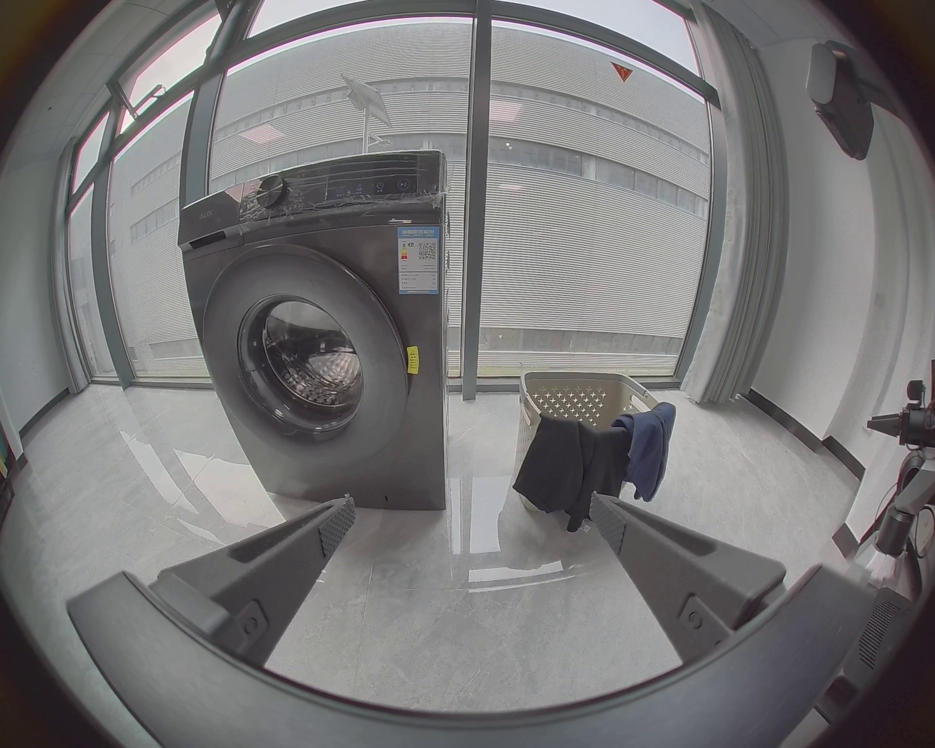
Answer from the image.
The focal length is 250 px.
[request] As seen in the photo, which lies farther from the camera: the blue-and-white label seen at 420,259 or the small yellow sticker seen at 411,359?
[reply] the small yellow sticker
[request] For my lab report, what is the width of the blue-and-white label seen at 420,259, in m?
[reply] approx. 0.066 meters
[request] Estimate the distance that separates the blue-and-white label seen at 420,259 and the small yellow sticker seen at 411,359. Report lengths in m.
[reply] approx. 0.178 meters
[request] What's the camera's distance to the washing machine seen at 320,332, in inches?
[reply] approx. 18.7 inches
